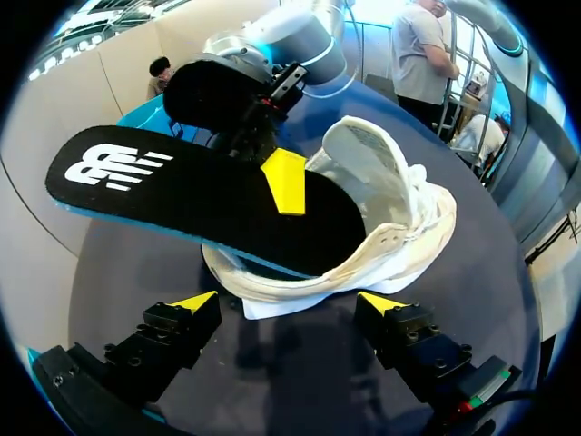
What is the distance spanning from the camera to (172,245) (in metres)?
0.246

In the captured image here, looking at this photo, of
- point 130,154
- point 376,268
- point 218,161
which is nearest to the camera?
point 130,154

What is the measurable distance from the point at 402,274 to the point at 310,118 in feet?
1.350

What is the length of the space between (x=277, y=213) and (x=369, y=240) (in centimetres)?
5.8

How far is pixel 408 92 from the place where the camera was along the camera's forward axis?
66.7cm

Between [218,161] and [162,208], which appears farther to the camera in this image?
[218,161]

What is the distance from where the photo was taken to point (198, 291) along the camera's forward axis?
0.669 feet

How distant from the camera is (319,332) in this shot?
168 mm

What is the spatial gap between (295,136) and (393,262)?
32.3cm

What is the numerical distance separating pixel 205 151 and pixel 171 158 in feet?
0.075

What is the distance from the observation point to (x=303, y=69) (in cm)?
11.5

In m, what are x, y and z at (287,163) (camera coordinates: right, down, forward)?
(-0.001, -0.037, 0.114)

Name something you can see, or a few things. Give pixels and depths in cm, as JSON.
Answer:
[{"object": "shoe", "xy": [390, 228], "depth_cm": 10.9}, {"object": "insole", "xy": [201, 194], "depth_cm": 8.7}]

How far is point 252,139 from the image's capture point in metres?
0.145

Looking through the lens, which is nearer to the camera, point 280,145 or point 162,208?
point 162,208

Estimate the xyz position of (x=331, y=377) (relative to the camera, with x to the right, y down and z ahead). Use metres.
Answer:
(0.042, 0.150, 0.138)

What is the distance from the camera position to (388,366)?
0.186ft

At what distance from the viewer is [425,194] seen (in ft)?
0.461
